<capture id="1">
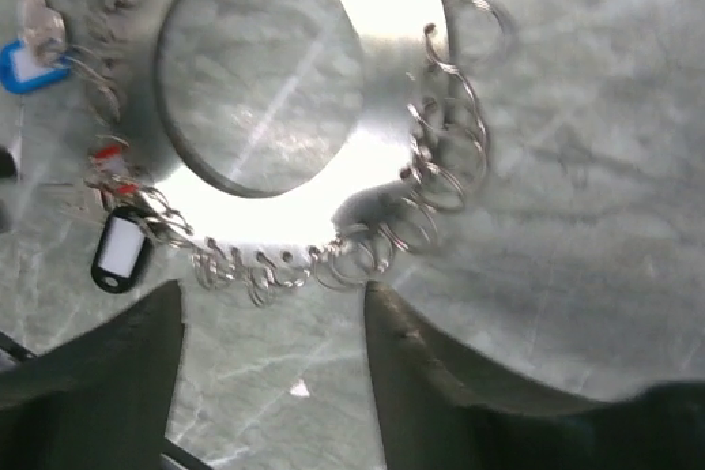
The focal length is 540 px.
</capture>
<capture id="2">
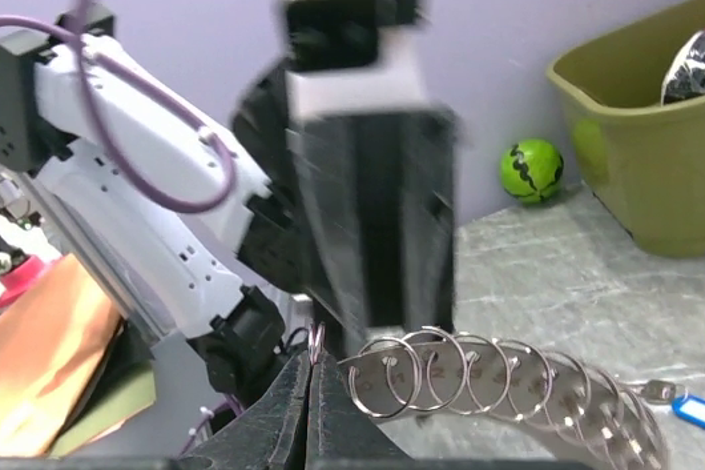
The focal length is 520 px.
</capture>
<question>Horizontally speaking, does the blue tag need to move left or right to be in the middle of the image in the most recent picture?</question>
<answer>left</answer>
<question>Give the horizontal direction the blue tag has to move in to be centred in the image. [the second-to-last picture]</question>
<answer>right</answer>
